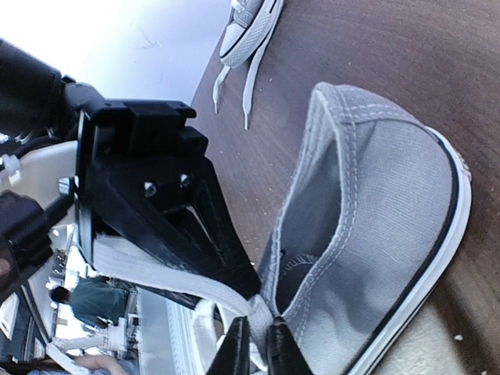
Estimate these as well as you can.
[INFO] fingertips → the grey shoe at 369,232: 2.2 in
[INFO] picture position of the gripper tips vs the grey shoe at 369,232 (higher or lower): lower
